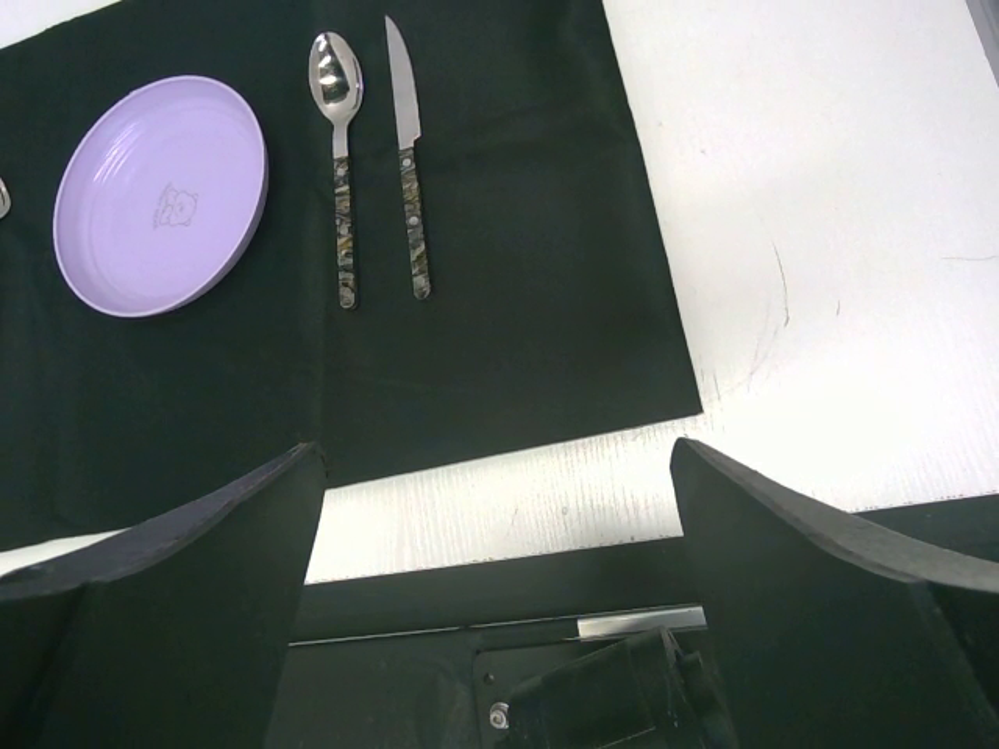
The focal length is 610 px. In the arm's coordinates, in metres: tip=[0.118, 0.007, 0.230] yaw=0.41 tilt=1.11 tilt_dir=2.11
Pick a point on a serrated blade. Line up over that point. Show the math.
Serrated blade: at (403, 85)
Spot straight below the gripper: (599, 489)
Gap right in the image ≈ -0.130 m
Gap up in the image ≈ 0.294 m
Image right, in the arm's axes = (cos(yaw), sin(yaw)) = (cos(0.41), sin(0.41)) = (0.917, 0.399)
Image up, in the arm's axes = (-sin(yaw), cos(yaw)) = (-0.399, 0.917)
Move = gap right * image right + gap up * image up = -0.130 * (0.917, 0.399) + 0.294 * (-0.399, 0.917) = (-0.237, 0.218) m
Goal = tip + move = (0.118, 0.007) + (-0.237, 0.218) = (-0.119, 0.225) m
Distance to move = sqrt((-0.237)^2 + 0.218^2) = 0.322 m
Lined up before the move (within 0.02 m)? 0.322 >= 0.02, so no
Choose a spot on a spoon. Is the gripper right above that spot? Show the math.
Spoon: at (334, 69)
Spot straight below the gripper: (599, 489)
Gap right in the image ≈ -0.176 m
Gap up in the image ≈ 0.304 m
Image right, in the arm's axes = (cos(yaw), sin(yaw)) = (cos(0.41), sin(0.41)) = (0.917, 0.399)
Image up, in the arm's axes = (-sin(yaw), cos(yaw)) = (-0.399, 0.917)
Move = gap right * image right + gap up * image up = -0.176 * (0.917, 0.399) + 0.304 * (-0.399, 0.917) = (-0.283, 0.209) m
Goal = tip + move = (0.118, 0.007) + (-0.283, 0.209) = (-0.165, 0.216) m
Distance to move = sqrt((-0.283)^2 + 0.209^2) = 0.352 m
Lined up (within 0.02 m)? 0.352 >= 0.02, so no
